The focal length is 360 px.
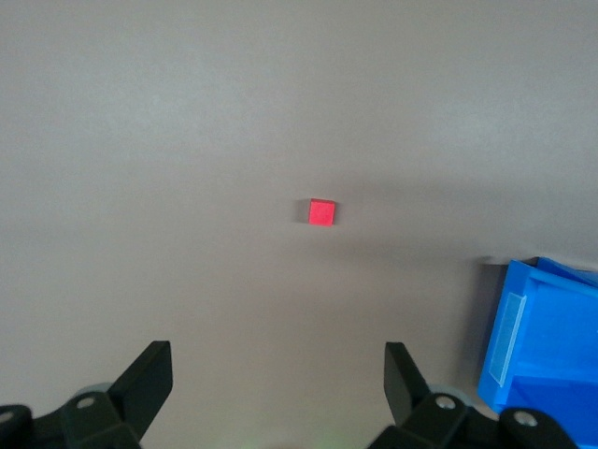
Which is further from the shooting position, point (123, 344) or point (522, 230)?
point (123, 344)

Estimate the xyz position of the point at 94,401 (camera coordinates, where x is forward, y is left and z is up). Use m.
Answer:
(0.104, 0.060, -0.050)

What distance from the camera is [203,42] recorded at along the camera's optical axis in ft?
1.703

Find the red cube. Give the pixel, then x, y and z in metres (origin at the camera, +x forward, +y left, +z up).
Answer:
[321,213], at (0.549, -0.030, 0.022)

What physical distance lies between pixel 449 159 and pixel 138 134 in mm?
476

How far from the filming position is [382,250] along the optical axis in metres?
0.585

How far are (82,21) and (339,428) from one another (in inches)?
30.58

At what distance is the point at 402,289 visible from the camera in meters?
0.600

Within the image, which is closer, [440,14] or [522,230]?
[440,14]

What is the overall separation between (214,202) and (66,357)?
382 mm

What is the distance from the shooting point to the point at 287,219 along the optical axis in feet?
1.886

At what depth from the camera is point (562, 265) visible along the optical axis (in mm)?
574

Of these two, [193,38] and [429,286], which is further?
[429,286]

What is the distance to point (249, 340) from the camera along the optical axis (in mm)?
618

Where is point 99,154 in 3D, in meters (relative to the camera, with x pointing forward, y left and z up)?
(0.550, 0.310, 0.113)

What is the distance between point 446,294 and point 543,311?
0.558 feet

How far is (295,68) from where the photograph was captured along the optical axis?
0.527 metres

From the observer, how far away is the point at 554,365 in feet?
2.066
